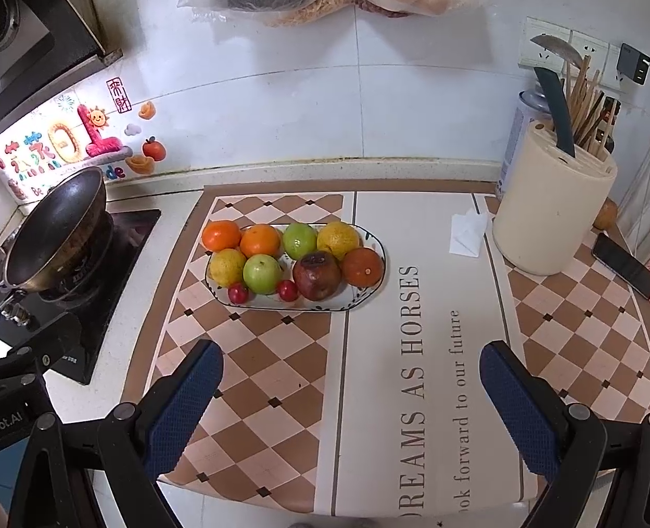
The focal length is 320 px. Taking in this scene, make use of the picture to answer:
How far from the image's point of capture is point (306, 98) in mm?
495

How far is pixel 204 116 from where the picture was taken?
0.535 metres

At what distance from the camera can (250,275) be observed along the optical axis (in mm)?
437

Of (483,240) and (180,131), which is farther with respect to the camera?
(180,131)

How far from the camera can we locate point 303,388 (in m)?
0.390

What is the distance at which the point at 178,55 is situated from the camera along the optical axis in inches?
16.89

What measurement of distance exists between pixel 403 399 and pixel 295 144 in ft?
1.548

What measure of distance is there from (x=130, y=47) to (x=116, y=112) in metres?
0.160

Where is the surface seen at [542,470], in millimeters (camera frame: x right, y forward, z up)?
(57, 59, -58)

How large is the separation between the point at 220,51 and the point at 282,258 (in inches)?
14.44

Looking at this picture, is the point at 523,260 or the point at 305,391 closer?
the point at 305,391

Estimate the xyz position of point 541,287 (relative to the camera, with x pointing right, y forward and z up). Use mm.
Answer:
(338, 422, -41)

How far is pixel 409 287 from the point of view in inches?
18.12

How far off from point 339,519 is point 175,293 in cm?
93.4

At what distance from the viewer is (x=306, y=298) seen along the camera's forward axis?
434 mm

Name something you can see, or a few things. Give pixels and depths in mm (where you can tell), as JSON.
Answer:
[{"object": "dark red pomegranate", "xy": [317, 276], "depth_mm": 413}, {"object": "oval patterned plate", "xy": [351, 296], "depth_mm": 450}, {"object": "cream utensil holder", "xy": [552, 216], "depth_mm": 349}, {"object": "spray can", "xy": [519, 143]}]

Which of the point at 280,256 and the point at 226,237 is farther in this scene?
the point at 280,256

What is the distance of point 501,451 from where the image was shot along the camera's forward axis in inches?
11.72
